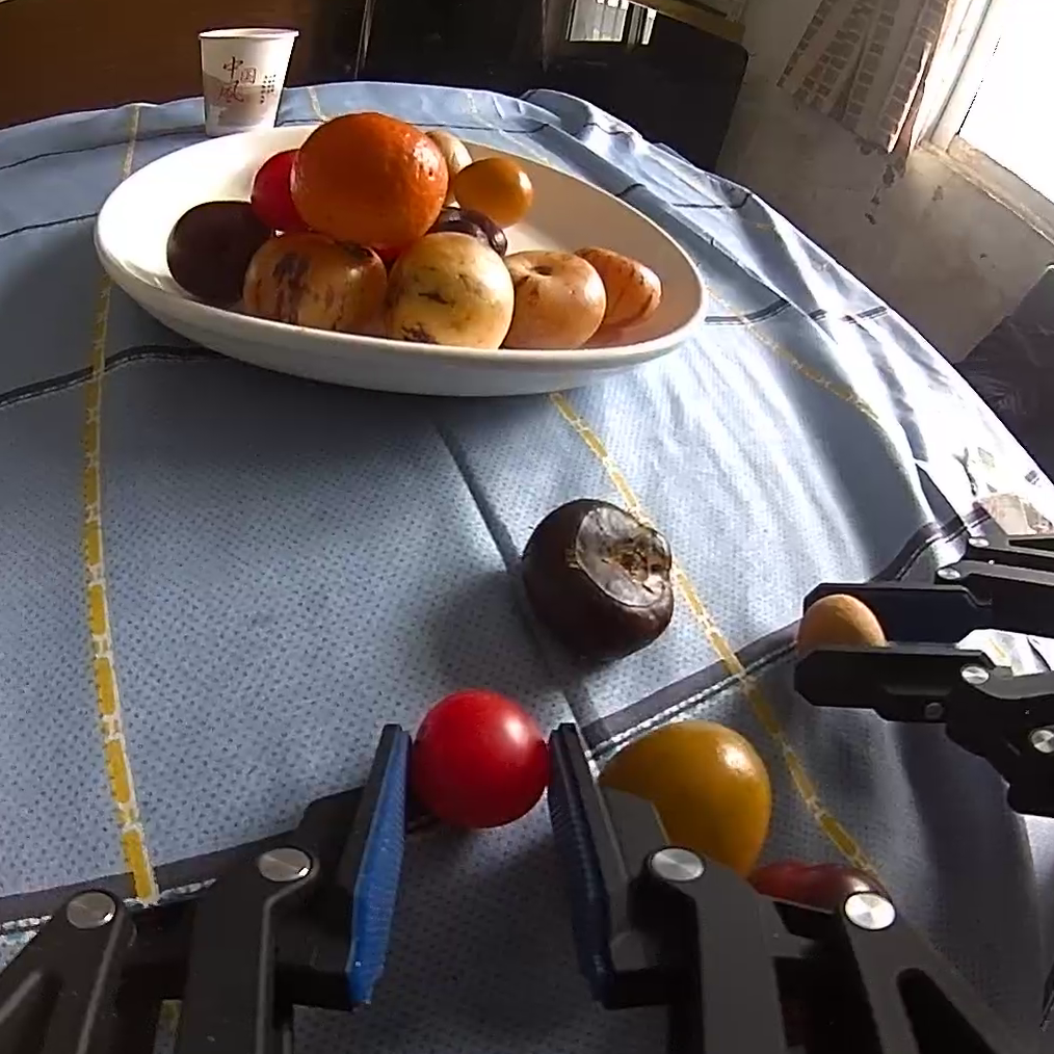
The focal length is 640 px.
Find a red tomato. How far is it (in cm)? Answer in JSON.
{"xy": [477, 755], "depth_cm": 11.2}
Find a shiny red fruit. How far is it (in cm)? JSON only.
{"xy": [795, 881], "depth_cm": 10.5}
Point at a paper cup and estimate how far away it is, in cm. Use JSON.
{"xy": [246, 60], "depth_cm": 30.5}
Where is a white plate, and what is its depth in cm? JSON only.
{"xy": [570, 215], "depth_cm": 30.1}
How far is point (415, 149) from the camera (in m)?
0.145
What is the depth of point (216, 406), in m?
0.182
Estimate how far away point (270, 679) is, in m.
0.138
